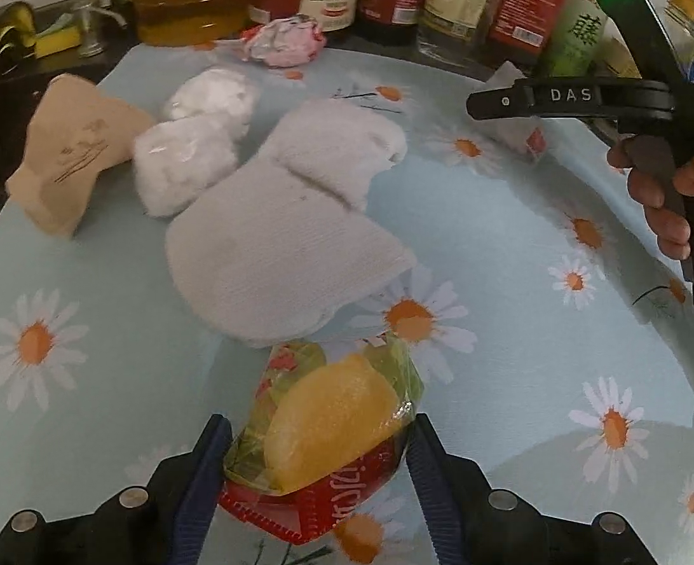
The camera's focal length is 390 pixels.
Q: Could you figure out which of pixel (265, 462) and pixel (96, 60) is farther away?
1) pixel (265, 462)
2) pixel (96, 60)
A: 2
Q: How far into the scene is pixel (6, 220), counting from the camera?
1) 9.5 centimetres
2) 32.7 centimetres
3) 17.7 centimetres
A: 3
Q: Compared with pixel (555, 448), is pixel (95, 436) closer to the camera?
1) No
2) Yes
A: 2
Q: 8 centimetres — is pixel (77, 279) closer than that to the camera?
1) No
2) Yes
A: 1
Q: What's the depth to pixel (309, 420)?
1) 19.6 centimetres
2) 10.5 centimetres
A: 2
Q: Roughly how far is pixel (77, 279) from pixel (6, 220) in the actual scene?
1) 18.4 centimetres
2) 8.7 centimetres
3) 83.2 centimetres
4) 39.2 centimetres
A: 2
